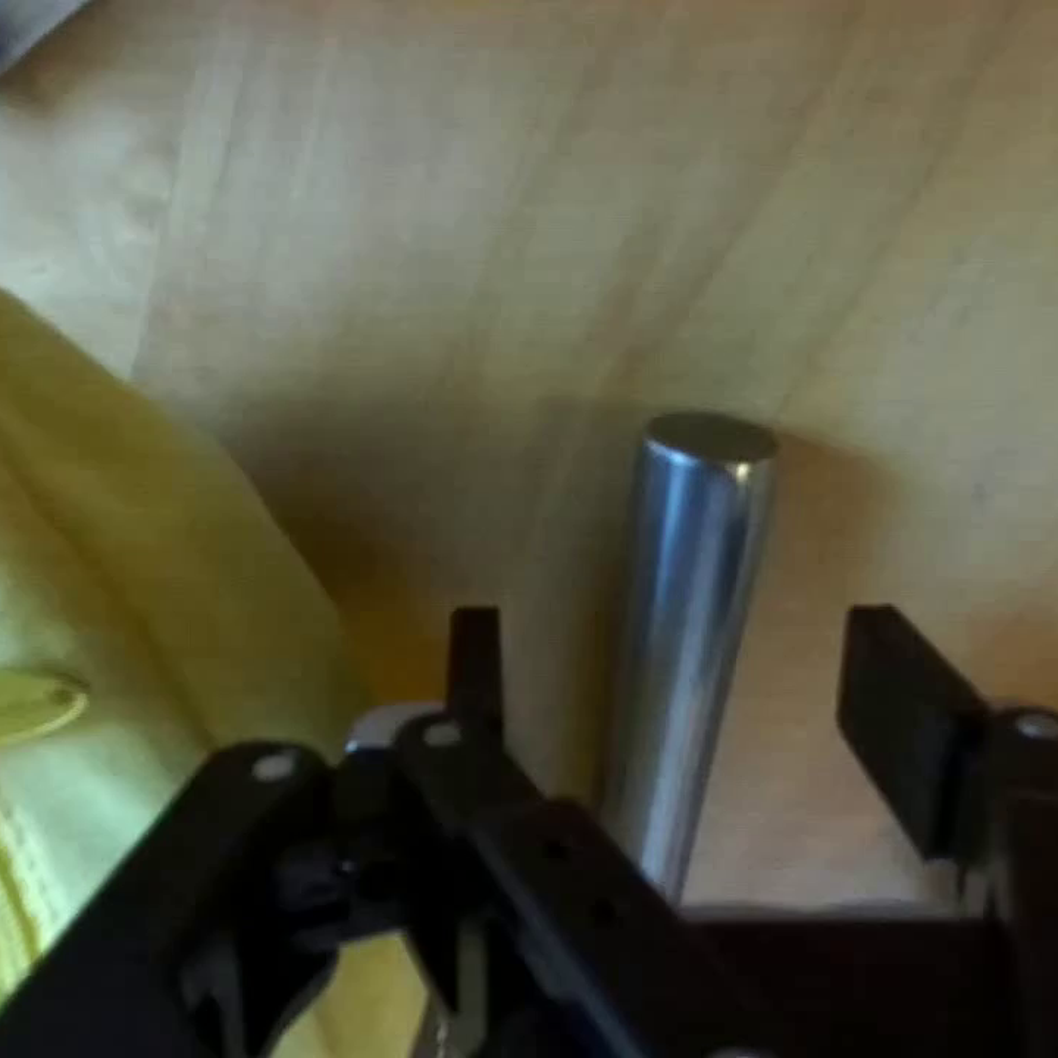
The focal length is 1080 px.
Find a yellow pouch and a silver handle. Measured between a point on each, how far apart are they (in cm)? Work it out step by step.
Yellow pouch: at (22, 559), depth ≈ 11.3 cm
Silver handle: at (692, 632), depth ≈ 17.7 cm
Offset in the image plane ≈ 8.3 cm
Depth offset = 17.7 − 11.3 = 6.4 cm
Straight-line distance = √(offset in the image plane² + depth offset²) = √(8.3² + 6.4²) = 10.5 cm
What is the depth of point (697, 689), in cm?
18.3
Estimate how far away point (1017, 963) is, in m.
0.08
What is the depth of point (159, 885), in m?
0.10
